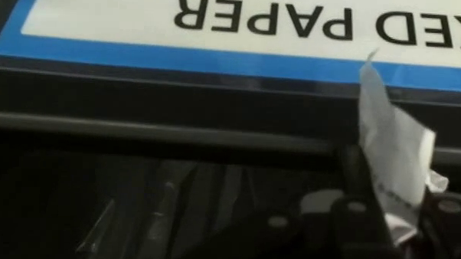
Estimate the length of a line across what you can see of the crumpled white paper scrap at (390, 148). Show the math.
Real size ≈ 2.1 cm
Opposite edges: (364, 157), (435, 135)
Apparent size = √((435 − 364)² + (157 − 135)²) = 74 px
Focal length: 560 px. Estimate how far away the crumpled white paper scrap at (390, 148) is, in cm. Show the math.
Depth = focal length × real size ÷ apparent size = 560 × 2.1 ÷ 74 = 15.9 cm
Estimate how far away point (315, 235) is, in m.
0.120
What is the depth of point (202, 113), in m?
0.185
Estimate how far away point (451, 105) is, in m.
0.190
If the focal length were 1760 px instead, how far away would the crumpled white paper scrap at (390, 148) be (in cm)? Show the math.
Depth = focal length × real size ÷ apparent size = 1760 × 2.1 ÷ 74 = 49.9 cm
